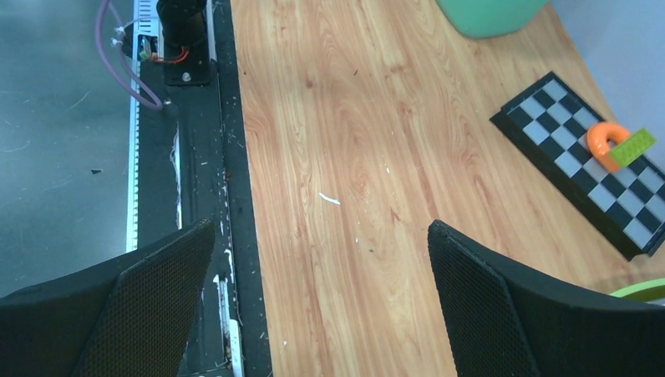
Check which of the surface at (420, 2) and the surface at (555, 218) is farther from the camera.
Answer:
Of the surface at (420, 2) and the surface at (555, 218), the one sitting further away is the surface at (420, 2).
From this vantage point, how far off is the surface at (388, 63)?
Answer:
In this image, the depth of the surface at (388, 63) is roughly 650 mm.
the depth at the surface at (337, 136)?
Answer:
From the viewpoint of this photo, the surface at (337, 136) is 574 mm away.
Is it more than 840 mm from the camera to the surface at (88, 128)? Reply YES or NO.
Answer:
NO.
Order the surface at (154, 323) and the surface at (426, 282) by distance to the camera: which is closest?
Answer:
In the comparison between the surface at (154, 323) and the surface at (426, 282), the closer to the camera is the surface at (154, 323).
